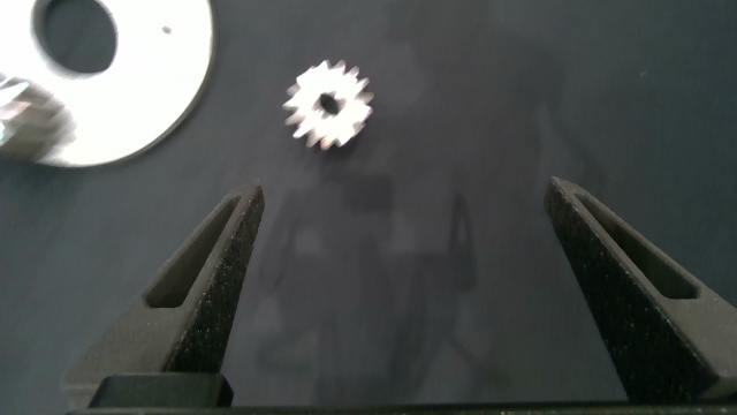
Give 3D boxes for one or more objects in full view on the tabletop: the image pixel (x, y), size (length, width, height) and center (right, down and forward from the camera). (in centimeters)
1. small metal gear: [328, 104]; [4.6, 4.1, 2.3]; [-2.1, -5.5, 20.8] cm

